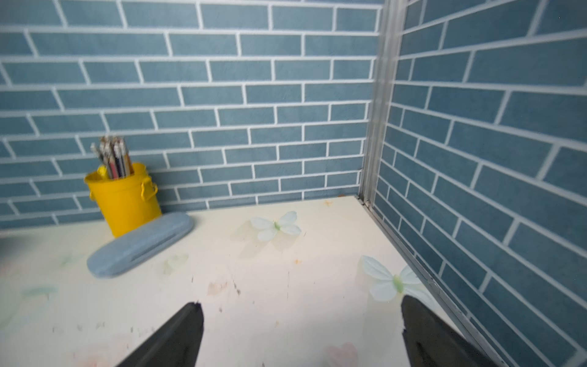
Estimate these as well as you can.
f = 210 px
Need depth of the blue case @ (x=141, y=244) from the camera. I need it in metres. Somewhere near 0.354 m.
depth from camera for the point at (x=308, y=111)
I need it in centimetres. Roughly 47.7 cm.
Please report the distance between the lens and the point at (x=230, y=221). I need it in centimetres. About 46.1 cm.
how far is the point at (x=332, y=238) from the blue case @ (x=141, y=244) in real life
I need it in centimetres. Close to 34.6 cm.
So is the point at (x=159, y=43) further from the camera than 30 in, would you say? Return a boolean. False
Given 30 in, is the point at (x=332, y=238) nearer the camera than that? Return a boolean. True
